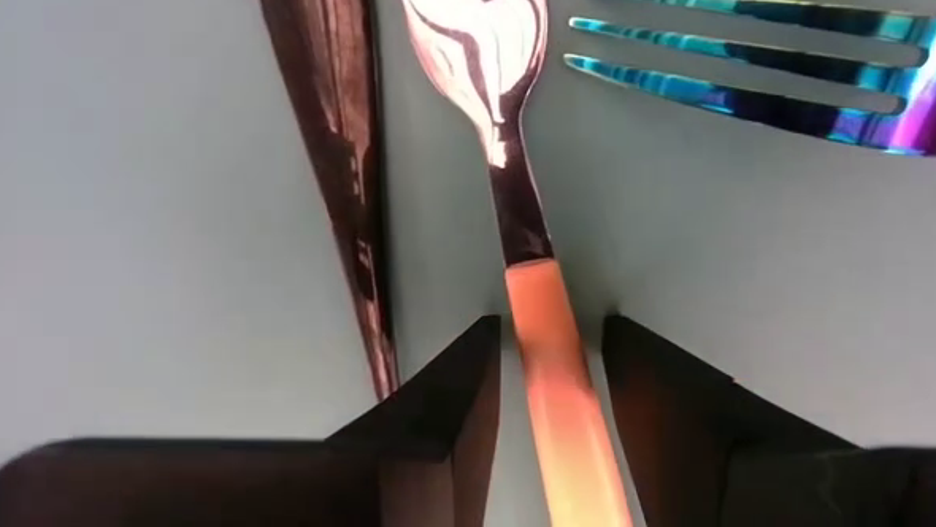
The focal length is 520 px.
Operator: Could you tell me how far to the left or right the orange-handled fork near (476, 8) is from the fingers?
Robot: 1.4 centimeters to the left
